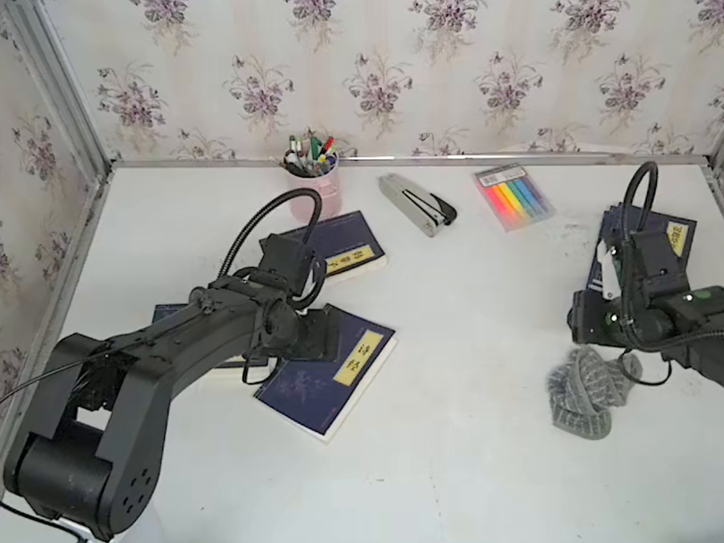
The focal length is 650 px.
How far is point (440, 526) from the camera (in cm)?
82.3
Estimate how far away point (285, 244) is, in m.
0.775
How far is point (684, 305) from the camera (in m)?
0.635
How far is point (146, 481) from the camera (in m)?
0.497
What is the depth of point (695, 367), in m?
0.611
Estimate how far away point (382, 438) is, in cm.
89.4
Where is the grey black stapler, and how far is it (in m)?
(428, 218), 1.121 m
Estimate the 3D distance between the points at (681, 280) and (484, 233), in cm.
47.5
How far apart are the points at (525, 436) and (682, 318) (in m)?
0.362
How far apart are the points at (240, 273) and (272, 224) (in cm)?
7.0
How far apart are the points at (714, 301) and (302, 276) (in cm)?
45.1
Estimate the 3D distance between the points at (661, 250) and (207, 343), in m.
0.472
